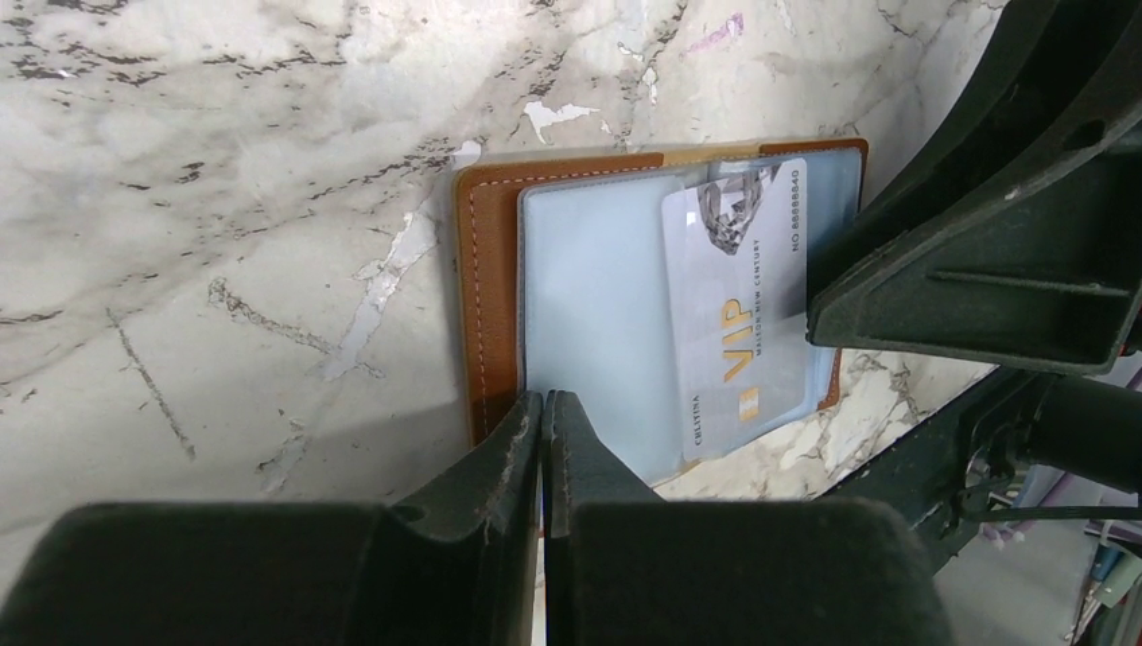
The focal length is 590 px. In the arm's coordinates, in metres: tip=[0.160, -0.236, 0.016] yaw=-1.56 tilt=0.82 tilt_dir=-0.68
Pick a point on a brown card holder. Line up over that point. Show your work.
Brown card holder: pixel (489, 185)
Where the gripper would land: (533, 394)
Gap right in the image ≈ -0.013 m
Gap up in the image ≈ 0.055 m
Image right, in the arm's axes = (cos(yaw), sin(yaw)) = (cos(-1.56), sin(-1.56)) = (0.011, -1.000)
Image up, in the arm's axes = (-sin(yaw), cos(yaw)) = (1.000, 0.011)
Move = gap right × image right + gap up × image up = -0.013 × (0.011, -1.000) + 0.055 × (1.000, 0.011) = (0.055, 0.014) m
New position = tip + move = (0.160, -0.236) + (0.055, 0.014) = (0.215, -0.222) m
Distance to move = √(0.055² + 0.014²) = 0.057 m
Lined up to begin with (within 0.02 m)? 0.057 ≥ 0.02, so no
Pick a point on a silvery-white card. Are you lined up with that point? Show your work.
Silvery-white card: pixel (731, 218)
Where the gripper would land: (533, 394)
Gap right in the image ≈ 0.060 m
Gap up in the image ≈ 0.044 m
Image right, in the arm's axes = (cos(yaw), sin(yaw)) = (cos(-1.56), sin(-1.56)) = (0.011, -1.000)
Image up, in the arm's axes = (-sin(yaw), cos(yaw)) = (1.000, 0.011)
Move = gap right × image right + gap up × image up = 0.060 × (0.011, -1.000) + 0.044 × (1.000, 0.011) = (0.045, -0.060) m
New position = tip + move = (0.160, -0.236) + (0.045, -0.060) = (0.205, -0.296) m
Distance to move = √(0.045² + (-0.060)²) = 0.075 m
Lined up (within 0.02 m)? 0.075 ≥ 0.02, so no
